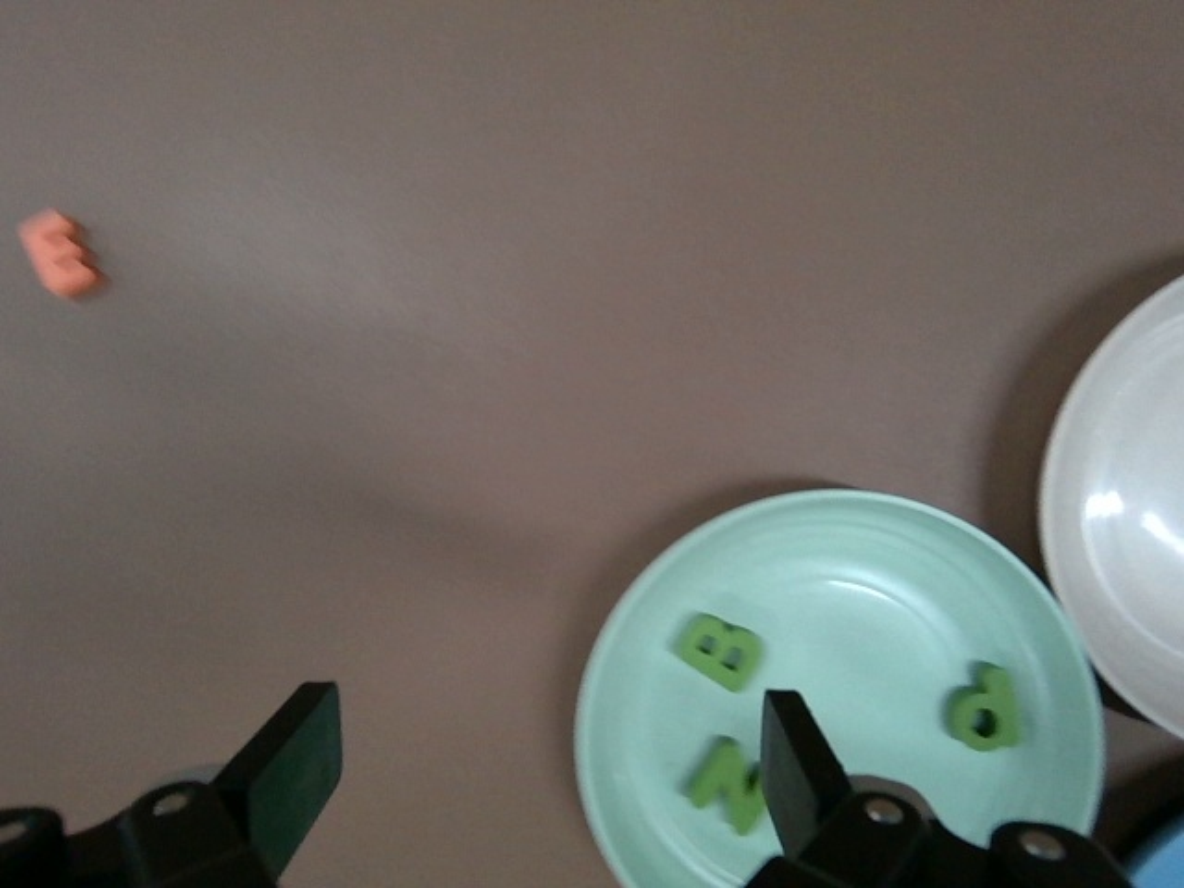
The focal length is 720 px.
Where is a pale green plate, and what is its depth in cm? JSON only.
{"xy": [870, 576], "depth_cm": 28.9}
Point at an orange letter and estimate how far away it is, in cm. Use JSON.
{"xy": [60, 252], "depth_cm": 30.6}
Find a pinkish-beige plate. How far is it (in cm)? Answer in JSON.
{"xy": [1129, 502], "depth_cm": 28.3}
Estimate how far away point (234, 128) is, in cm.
30.7
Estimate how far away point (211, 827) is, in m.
0.098
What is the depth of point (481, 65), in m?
0.301
